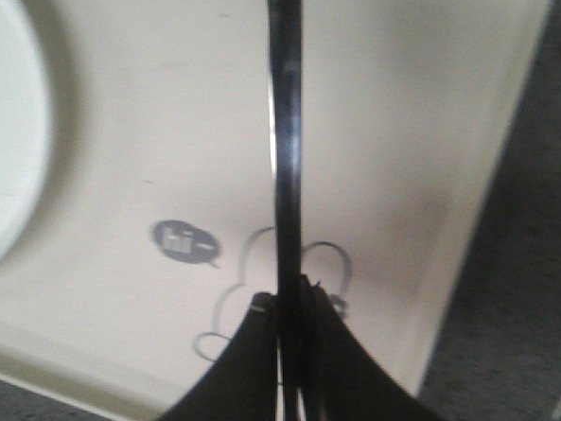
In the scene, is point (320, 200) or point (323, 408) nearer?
point (323, 408)

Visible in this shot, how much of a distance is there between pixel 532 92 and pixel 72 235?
20.9 cm

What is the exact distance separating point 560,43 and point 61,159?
218 mm

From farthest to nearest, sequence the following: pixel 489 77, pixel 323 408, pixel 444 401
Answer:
pixel 444 401, pixel 489 77, pixel 323 408

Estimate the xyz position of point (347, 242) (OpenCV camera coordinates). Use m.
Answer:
(0.030, 0.014, 0.206)

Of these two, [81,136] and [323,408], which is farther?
[81,136]

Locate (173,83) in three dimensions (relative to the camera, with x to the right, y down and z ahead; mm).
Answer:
(-46, -55, 201)

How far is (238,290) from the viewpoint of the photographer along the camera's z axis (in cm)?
21.2

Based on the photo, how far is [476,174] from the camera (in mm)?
196

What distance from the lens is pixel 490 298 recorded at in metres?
0.207

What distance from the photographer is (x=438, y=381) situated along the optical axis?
0.214 meters

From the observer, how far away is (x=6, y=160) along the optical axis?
0.679 feet

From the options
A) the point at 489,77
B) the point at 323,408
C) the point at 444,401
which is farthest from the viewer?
the point at 444,401

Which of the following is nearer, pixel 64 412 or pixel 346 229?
pixel 346 229

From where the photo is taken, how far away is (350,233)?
205mm

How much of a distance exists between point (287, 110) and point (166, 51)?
0.388ft

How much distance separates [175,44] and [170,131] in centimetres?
3.6

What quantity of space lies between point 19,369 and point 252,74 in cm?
17.6

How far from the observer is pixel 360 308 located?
0.209 m

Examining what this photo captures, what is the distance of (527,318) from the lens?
0.207 meters

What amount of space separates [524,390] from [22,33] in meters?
0.267

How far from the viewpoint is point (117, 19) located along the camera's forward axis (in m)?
0.198

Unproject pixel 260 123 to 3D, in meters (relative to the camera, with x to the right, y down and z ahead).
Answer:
(-0.009, -0.038, 0.201)
